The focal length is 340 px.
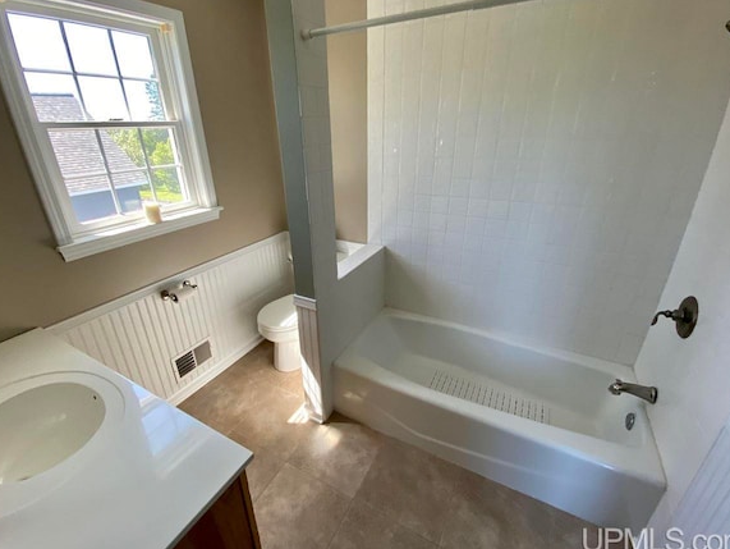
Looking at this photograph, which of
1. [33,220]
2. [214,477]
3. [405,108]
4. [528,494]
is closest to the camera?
[214,477]

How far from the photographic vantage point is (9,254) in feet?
4.03

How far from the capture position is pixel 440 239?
2.04 m

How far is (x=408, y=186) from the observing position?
78.4 inches

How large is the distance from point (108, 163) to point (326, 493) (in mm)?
1819

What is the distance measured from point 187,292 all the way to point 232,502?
4.25 ft

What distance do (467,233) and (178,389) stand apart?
191cm

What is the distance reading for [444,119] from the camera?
1775mm

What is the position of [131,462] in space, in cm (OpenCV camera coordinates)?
(-56, 44, 80)

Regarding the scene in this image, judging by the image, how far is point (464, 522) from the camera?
1448mm

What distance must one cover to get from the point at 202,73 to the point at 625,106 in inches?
79.8

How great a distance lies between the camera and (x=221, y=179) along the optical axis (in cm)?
200

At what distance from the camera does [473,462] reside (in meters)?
1.62

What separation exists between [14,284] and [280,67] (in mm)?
1318

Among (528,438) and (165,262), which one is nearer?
(528,438)

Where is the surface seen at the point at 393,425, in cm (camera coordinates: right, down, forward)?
(14, 77, 177)

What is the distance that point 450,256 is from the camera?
205 centimetres

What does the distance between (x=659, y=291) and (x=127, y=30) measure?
2.75 metres

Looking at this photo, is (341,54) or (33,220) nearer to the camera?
(33,220)

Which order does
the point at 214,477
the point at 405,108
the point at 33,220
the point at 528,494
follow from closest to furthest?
the point at 214,477 < the point at 33,220 < the point at 528,494 < the point at 405,108

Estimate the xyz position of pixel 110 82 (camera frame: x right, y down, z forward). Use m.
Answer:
(-1.18, -0.89, 1.50)

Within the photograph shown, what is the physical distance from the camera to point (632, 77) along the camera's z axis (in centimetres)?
140

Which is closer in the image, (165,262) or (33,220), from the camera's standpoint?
(33,220)
